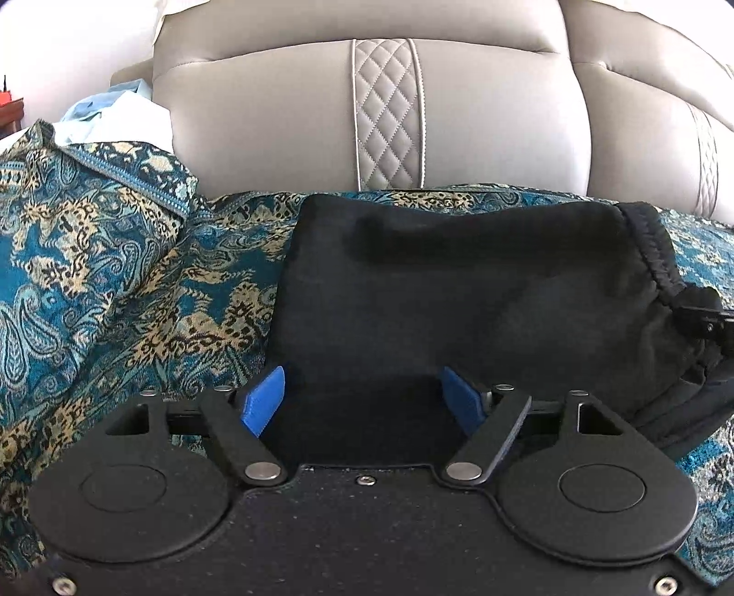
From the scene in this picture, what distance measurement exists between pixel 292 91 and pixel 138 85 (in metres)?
0.350

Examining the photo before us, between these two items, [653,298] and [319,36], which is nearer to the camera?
[653,298]

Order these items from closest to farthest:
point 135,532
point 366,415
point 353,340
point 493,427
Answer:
point 135,532, point 493,427, point 366,415, point 353,340

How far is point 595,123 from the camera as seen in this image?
41.4cm

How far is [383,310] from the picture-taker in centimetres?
19.1

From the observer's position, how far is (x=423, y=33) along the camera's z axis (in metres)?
0.387

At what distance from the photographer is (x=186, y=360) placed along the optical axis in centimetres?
18.9

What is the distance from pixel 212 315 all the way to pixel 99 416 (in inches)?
4.44

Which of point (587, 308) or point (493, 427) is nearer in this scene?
point (493, 427)

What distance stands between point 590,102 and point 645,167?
15.1 cm

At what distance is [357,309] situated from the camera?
19.1cm

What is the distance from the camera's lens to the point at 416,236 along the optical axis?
242 mm

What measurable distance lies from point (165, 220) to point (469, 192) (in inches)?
14.83

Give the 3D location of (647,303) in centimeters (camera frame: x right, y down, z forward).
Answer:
(19.3, 1.0, 17.7)

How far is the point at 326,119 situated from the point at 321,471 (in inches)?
16.34

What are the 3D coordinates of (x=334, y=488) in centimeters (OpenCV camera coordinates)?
(-0.6, 3.7, 5.6)

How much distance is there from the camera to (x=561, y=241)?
0.219 metres

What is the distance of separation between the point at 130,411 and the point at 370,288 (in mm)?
150

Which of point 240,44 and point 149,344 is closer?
point 149,344

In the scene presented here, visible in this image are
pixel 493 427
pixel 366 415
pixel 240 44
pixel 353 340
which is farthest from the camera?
pixel 240 44

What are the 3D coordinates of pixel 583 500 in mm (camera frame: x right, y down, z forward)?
(40, 39, 44)

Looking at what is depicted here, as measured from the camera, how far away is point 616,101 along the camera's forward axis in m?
0.393

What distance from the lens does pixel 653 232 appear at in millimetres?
202
